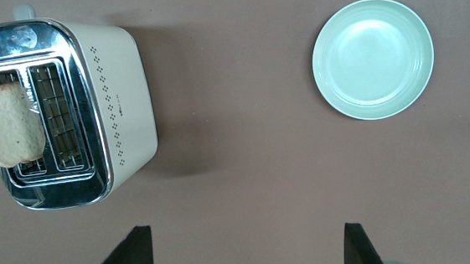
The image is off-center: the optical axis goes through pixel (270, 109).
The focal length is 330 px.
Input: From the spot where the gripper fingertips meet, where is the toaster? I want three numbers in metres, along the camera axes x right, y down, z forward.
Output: (-0.227, -0.104, 0.238)
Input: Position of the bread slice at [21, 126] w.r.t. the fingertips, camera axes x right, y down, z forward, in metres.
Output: (-0.310, -0.039, 0.249)
